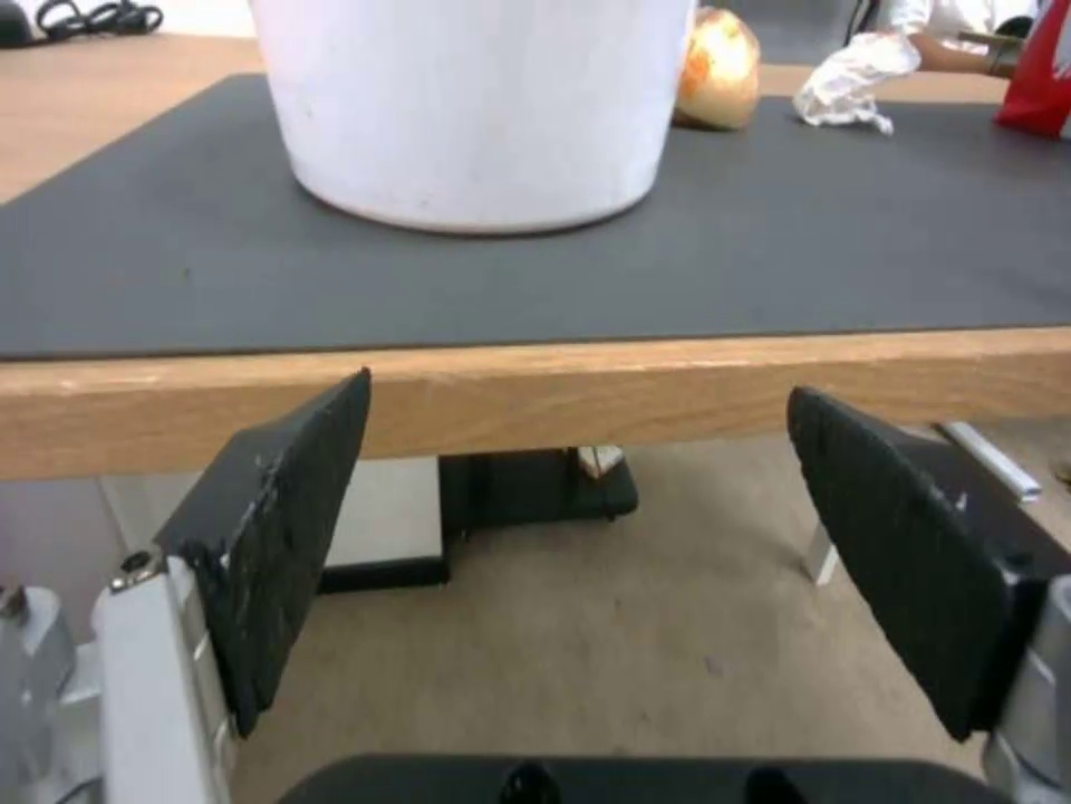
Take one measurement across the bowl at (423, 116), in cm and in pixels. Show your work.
Physical size ≈ 17.3 cm
Endpoints: (277, 116), (671, 116)
Apparent size = 671 − 277 = 394 px
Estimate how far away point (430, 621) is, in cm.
104.3
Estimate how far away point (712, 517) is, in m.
1.278
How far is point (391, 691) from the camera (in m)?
0.947
